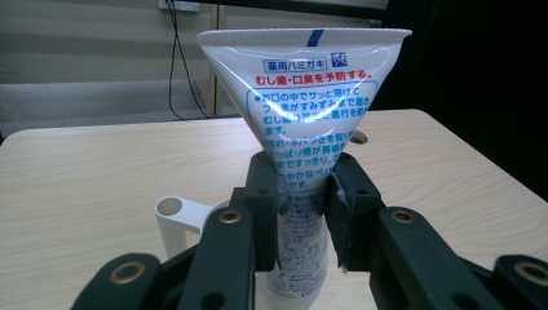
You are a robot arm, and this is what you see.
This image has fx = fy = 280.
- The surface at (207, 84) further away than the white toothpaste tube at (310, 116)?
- yes
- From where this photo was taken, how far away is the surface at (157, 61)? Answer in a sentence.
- The z-distance from the camera to the surface at (157, 61) is 53.5 inches.
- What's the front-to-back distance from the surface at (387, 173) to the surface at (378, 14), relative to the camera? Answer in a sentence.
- Taking the surface at (387, 173) as the reference, the surface at (378, 14) is farther away by 29.9 inches.
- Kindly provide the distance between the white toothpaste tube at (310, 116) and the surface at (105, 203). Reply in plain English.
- Straight-line distance, the white toothpaste tube at (310, 116) to the surface at (105, 203): 13.3 inches.
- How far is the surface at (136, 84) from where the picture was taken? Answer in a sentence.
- The depth at the surface at (136, 84) is 54.7 inches.
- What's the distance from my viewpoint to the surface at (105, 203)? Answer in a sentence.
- The depth of the surface at (105, 203) is 13.2 inches.
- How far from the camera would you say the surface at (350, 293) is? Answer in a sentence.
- The picture puts the surface at (350, 293) at a depth of 11.7 inches.
